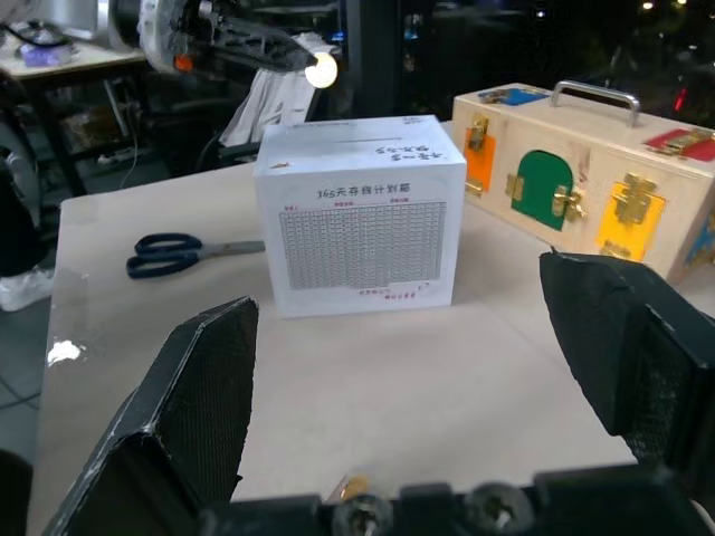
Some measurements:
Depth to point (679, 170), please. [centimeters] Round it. 37cm
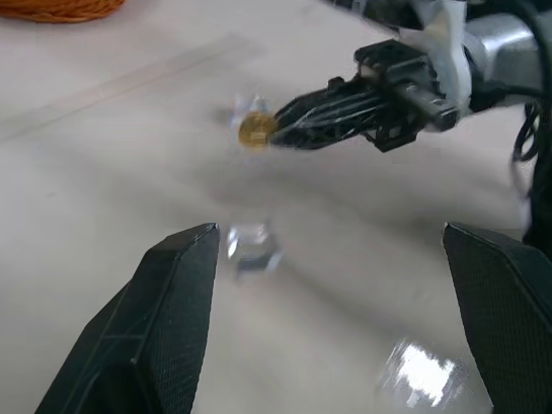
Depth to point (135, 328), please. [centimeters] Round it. 6cm
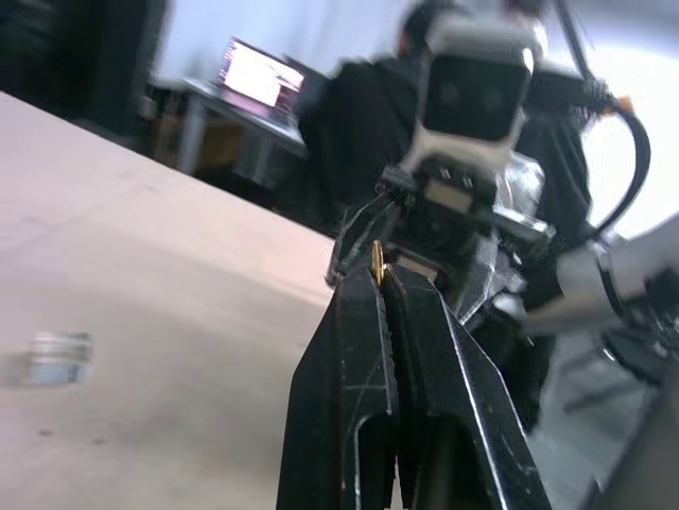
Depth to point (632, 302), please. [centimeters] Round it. 31cm
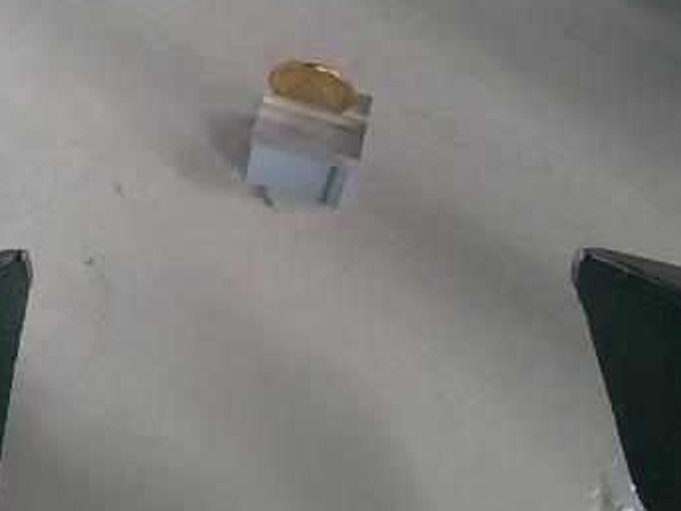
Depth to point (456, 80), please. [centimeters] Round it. 27cm
